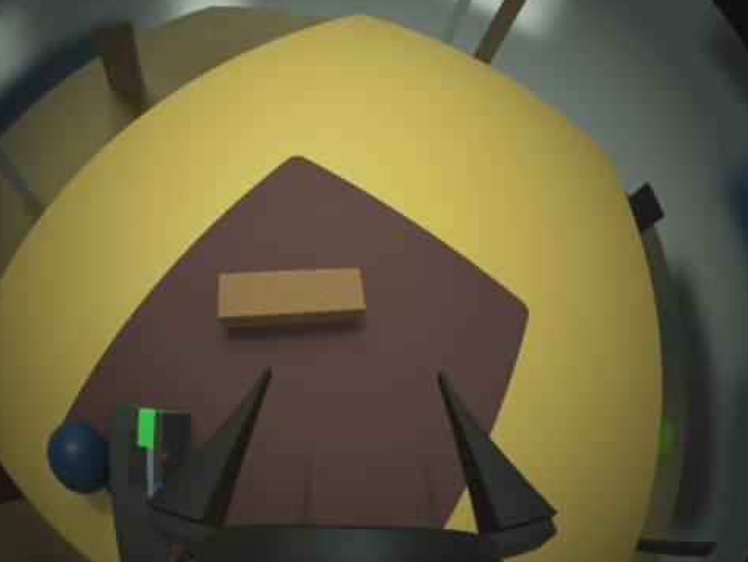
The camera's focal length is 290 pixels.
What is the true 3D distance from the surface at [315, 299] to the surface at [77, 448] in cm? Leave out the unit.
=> 21.0
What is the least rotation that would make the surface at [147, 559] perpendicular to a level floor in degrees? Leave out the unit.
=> 90
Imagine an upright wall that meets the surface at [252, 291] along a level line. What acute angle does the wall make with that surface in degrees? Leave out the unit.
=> 90
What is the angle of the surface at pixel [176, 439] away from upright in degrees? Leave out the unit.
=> 0
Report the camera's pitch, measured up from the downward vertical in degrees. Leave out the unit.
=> 31
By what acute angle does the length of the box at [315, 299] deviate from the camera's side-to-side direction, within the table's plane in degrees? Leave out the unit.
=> 10
